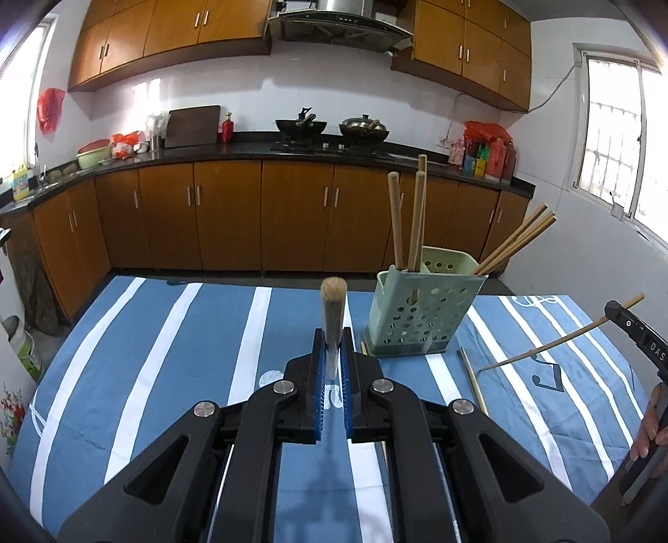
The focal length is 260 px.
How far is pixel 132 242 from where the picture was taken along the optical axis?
126.8 cm

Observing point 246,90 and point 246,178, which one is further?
point 246,90

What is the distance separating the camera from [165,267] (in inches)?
55.44

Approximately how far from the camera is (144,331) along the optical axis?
0.305 m

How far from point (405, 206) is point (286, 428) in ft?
4.969

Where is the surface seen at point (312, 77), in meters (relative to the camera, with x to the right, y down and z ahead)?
(-0.144, -1.354, 1.433)

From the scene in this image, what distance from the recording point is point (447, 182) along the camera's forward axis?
1.401 m

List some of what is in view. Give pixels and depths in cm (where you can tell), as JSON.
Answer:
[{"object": "wooden chopstick", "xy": [333, 309]}, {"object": "pale green perforated holder", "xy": [421, 317], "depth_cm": 31.0}, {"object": "table", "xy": [202, 348], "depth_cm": 30.6}]

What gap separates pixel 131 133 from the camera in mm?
1291

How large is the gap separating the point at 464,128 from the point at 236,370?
91.36 inches

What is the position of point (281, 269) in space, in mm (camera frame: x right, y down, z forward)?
(-316, -10, 1554)

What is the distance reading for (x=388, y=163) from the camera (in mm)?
1305

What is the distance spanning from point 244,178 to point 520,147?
211.0 cm

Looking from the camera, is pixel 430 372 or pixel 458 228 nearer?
pixel 430 372

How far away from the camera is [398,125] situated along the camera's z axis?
1.692 metres

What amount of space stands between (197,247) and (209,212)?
0.780 ft

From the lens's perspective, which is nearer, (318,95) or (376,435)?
(376,435)

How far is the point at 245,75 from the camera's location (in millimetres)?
1343
